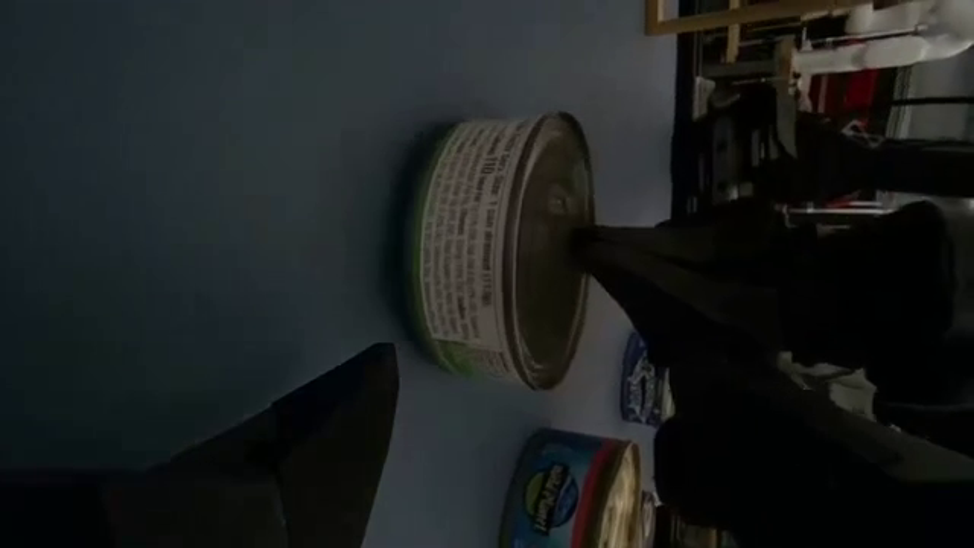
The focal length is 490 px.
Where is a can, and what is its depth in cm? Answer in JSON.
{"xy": [498, 282], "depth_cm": 13.4}
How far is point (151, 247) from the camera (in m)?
0.087
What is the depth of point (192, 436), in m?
0.096
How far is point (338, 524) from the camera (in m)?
0.077
